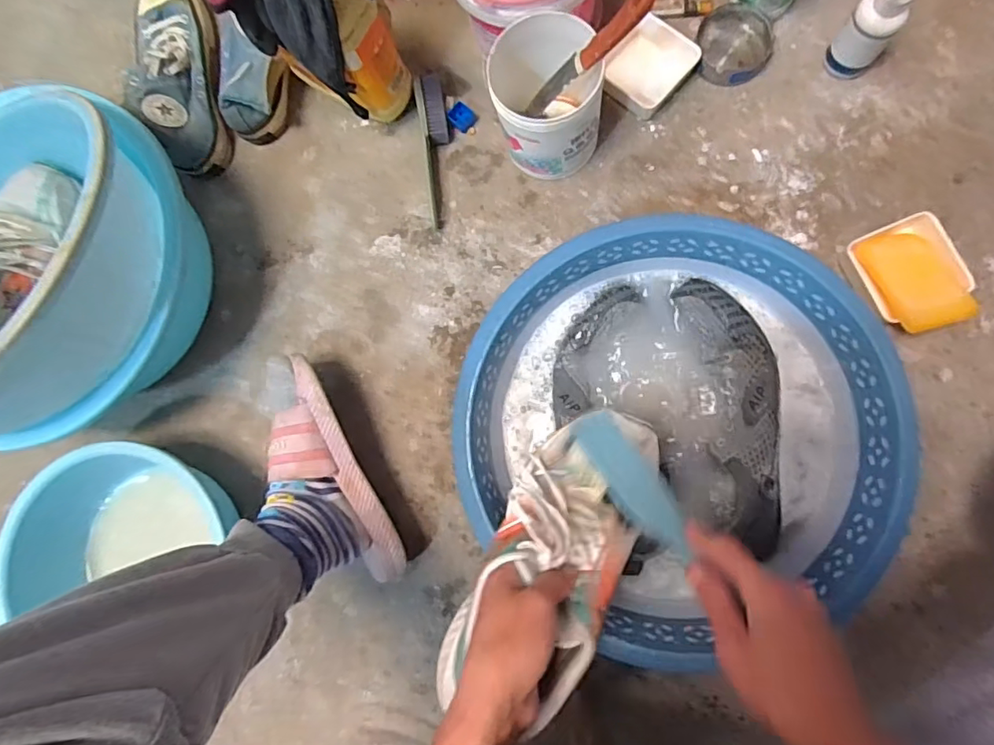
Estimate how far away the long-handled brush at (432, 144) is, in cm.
62.6
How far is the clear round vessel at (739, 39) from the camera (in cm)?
61.0
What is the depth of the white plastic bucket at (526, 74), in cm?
56.7
